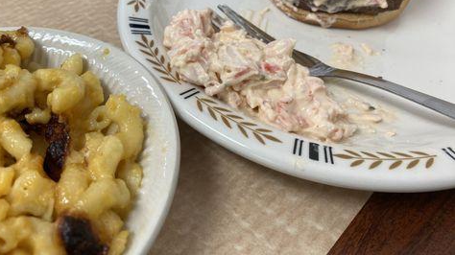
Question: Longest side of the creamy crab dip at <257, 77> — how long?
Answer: 119 millimeters.

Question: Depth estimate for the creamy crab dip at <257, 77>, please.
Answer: 395 millimeters.

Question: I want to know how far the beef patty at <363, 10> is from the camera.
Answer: 476 millimeters.

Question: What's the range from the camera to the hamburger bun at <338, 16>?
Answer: 478 millimeters.

